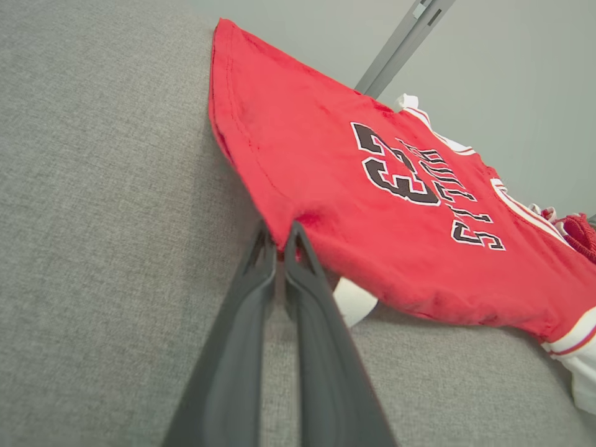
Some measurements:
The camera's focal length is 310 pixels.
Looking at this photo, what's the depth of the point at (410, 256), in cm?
approximately 20.6 centimeters
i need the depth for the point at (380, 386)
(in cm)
approximately 16.1 centimeters
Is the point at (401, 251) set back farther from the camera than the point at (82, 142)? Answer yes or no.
yes
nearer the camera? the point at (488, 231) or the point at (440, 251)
the point at (440, 251)
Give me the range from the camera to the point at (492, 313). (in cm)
approximately 21.6 centimeters
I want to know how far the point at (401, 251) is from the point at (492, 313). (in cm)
approximately 7.8 centimeters
